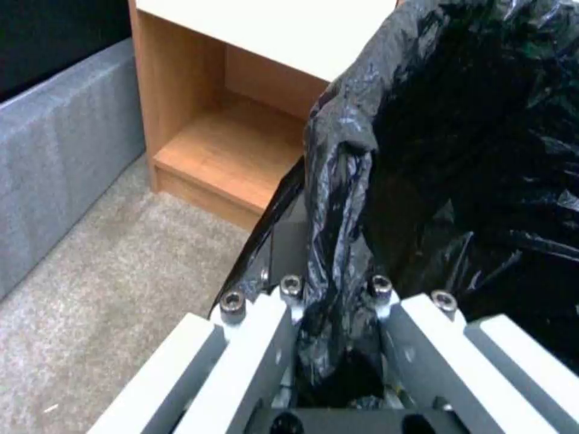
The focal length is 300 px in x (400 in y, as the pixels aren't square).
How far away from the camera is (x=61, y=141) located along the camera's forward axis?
462mm

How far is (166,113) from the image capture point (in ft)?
1.902

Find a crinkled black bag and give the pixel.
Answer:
[459,150]

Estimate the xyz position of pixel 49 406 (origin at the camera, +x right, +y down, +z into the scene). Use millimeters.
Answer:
(-301, 181, 369)

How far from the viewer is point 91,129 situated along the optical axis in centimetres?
51.3

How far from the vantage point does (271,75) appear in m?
0.748

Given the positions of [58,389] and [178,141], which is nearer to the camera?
[58,389]

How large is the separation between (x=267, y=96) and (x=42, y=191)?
0.506 m

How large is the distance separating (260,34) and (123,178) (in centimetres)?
40.6

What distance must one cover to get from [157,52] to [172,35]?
44 mm

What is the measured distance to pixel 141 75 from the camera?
49.6 centimetres

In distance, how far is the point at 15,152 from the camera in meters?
0.395

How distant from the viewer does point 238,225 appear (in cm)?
59.9

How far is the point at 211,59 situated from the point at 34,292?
1.584ft

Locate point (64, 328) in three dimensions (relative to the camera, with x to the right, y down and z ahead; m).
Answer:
(-0.327, 0.124, 0.426)

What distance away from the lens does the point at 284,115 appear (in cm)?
76.4

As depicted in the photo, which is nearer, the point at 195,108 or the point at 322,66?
the point at 322,66

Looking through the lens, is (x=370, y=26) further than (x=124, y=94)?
No
